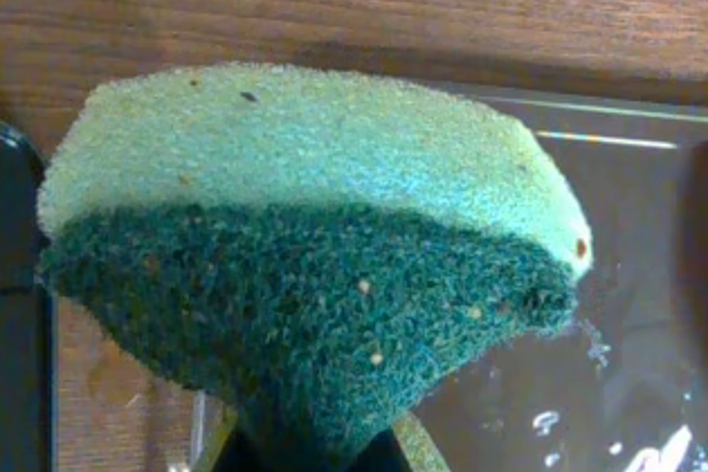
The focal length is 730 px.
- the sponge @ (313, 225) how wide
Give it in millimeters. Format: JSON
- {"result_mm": 46}
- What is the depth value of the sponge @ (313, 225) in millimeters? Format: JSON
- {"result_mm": 68}
